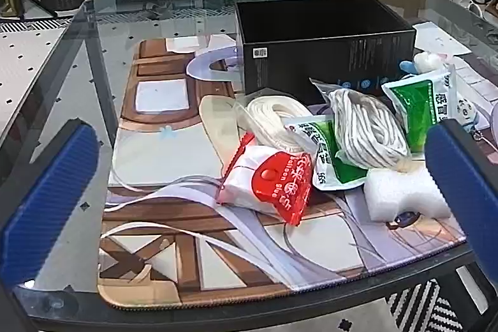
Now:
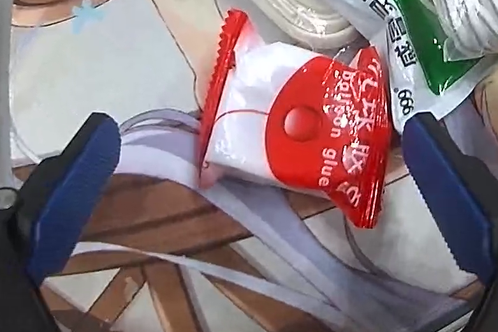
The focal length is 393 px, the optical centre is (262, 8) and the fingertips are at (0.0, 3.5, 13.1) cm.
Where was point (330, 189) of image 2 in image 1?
[276, 200]
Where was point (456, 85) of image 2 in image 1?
[355, 181]
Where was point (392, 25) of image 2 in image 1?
[320, 146]
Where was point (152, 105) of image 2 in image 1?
[197, 173]
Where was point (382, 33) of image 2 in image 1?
[315, 150]
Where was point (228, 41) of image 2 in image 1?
[243, 144]
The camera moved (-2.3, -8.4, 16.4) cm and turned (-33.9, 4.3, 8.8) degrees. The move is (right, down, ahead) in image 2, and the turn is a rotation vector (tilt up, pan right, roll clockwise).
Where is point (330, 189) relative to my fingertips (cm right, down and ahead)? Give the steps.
In image 1: (276, 200)
Lens distortion: noticeable, but triangulation still works here
Without the rotation = (276, 200) rotated by (33.9, -4.3, -8.8) degrees = (255, -47)
Parallax in y = -47 - 189 = -236 px
Pixels from centre = -47 - 8 = -55 px
Depth = (focal length · move down - pixels from centre · move ahead) / parallax = (393 · (-8.4) - (-55) · 16.4) / (-236) = (-3301.2 - (-902)) / (-236) = -2399.2 / (-236) = 10.2 cm
Right of the camera ≈ 1.9 cm
Down from the camera ≈ 5.2 cm
Offset = (right, down, depth) - fingertips = (1.9, 5.2, 10.2) - (0.0, 3.5, 13.1) = (1.9, 1.7, -2.9) cm
If I closed now, would that point be between the fingertips? maybe
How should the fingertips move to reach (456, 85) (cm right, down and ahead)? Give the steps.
In image 1: (355, 181)
Lens distortion: too large to triangulate
Depth ≈ 13.6 cm
Right of the camera ≈ 7.5 cm
Down from the camera ≈ 3.0 cm
Offset = (right, down, depth) - fingertips = (7.5, 3.0, 13.6) - (0.0, 3.5, 13.1) = (7.5, -0.5, 0.5) cm
If I closed now, would that point be between the fingertips? no
